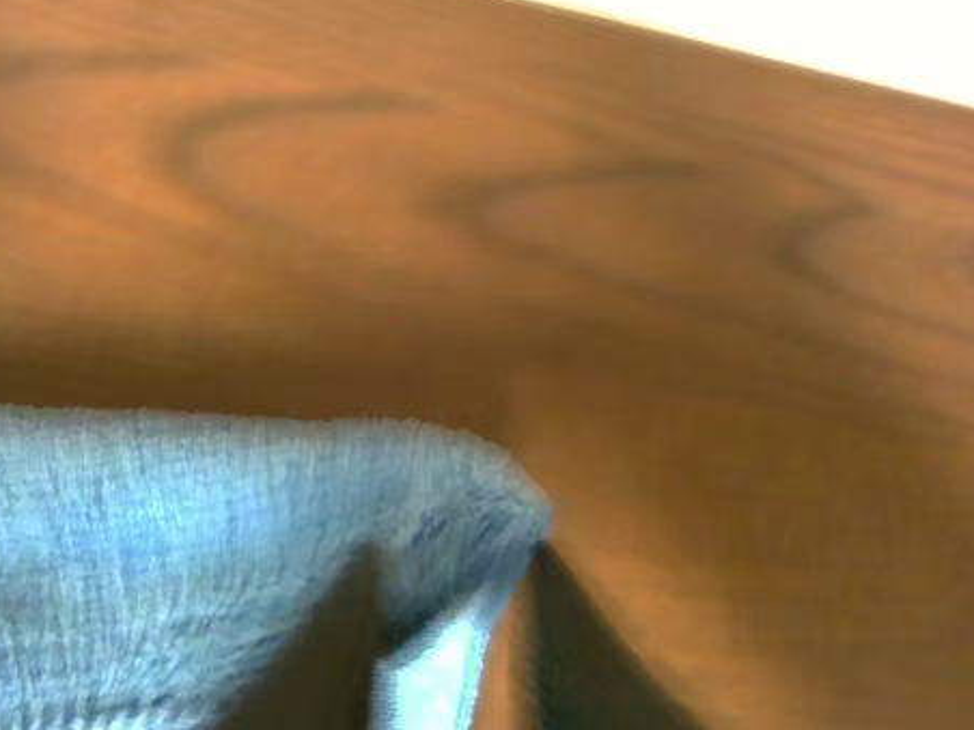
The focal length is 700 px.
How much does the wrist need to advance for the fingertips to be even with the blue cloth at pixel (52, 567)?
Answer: About 8.1 centimeters.
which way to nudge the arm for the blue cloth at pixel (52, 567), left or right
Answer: Left.
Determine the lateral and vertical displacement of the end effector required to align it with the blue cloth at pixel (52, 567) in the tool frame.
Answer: 11.5 centimeters left, 7.1 centimeters down.
